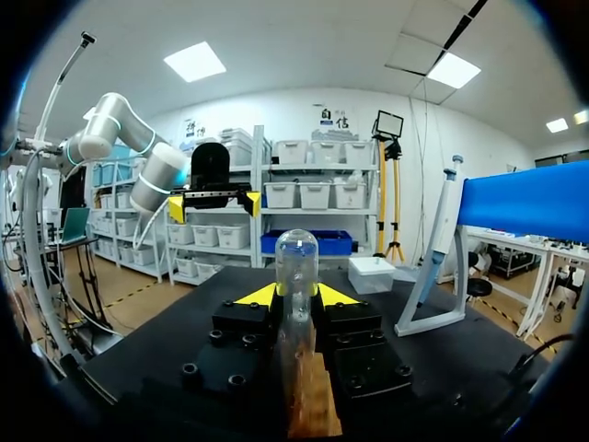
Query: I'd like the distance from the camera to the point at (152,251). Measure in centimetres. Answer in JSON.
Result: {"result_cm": 229}
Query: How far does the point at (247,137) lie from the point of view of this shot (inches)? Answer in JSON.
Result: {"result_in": 78}
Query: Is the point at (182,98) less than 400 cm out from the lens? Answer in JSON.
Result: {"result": true}
